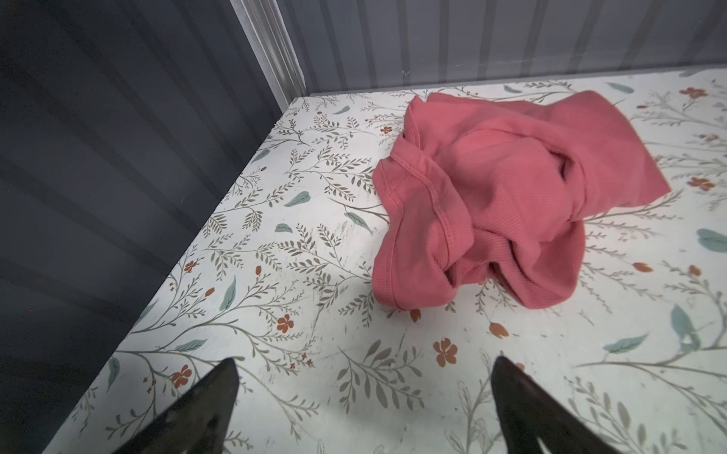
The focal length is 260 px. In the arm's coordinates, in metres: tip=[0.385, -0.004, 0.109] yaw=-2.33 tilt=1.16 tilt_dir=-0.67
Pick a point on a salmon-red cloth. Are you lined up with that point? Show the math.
Salmon-red cloth: at (490, 180)
Where the gripper would land if lowered vertically: (391, 407)
Error right in the image: about 0.079 m
Error up in the image: about 0.100 m
Image right, in the arm's axes = (cos(yaw), sin(yaw)) = (cos(-2.33), sin(-2.33)) = (-0.688, -0.725)
Image up, in the arm's axes = (-sin(yaw), cos(yaw)) = (0.725, -0.688)
Move = error right * image right + error up * image up = 0.079 * (-0.688, -0.725) + 0.100 * (0.725, -0.688) = (0.018, -0.126) m
Target = tip + move = (0.385, -0.004) + (0.018, -0.126) = (0.403, -0.130) m
Length of the move = sqrt(0.018^2 + (-0.126)^2) = 0.127 m
Lined up (within 0.02 m)? 0.127 >= 0.02, so no
